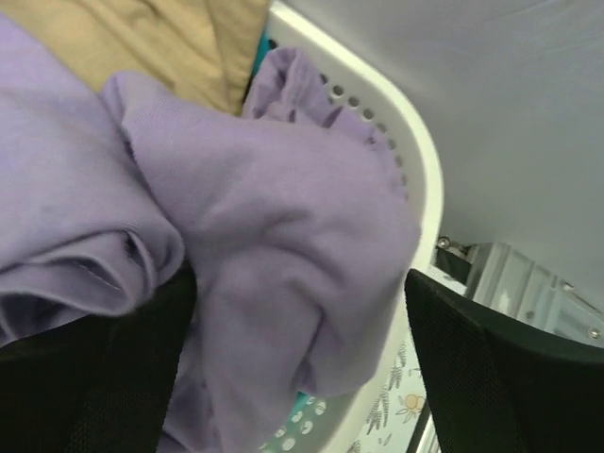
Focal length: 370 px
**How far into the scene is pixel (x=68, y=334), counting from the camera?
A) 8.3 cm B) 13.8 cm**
A) 8.3 cm

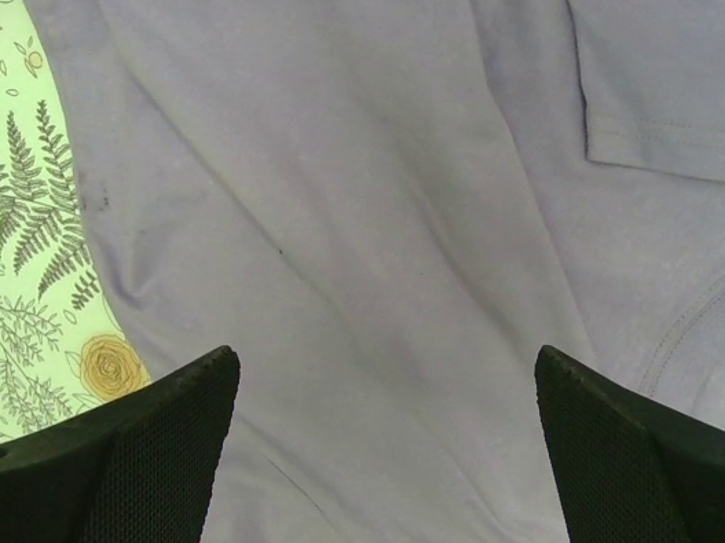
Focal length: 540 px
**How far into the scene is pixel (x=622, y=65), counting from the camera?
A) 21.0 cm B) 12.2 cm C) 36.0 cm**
A) 21.0 cm

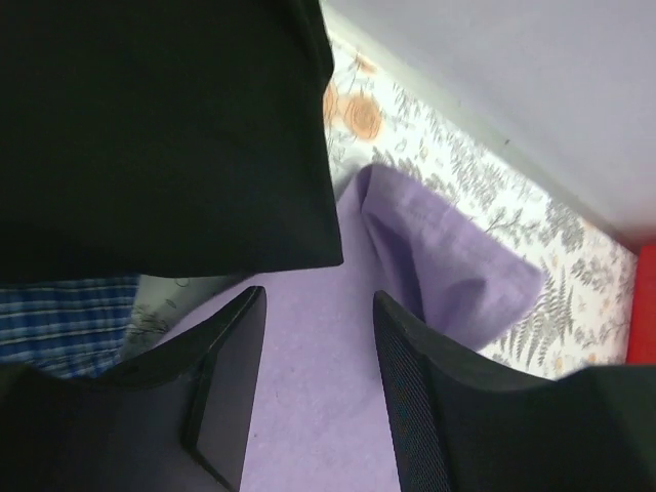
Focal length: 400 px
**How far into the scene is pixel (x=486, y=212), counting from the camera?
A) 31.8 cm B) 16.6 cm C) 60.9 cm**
A) 31.8 cm

